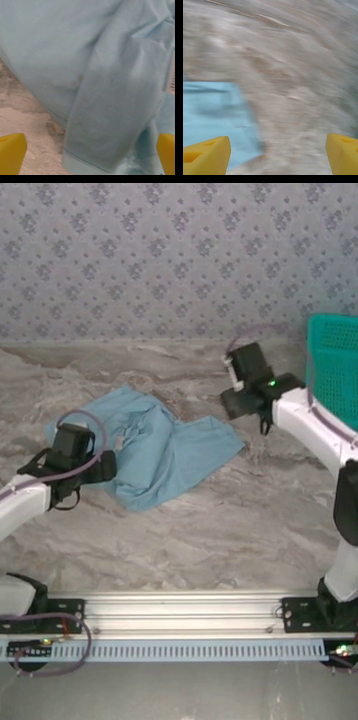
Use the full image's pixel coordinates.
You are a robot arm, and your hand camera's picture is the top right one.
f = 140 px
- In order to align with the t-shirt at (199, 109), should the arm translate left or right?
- left
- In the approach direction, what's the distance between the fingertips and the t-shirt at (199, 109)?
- around 10.9 centimetres
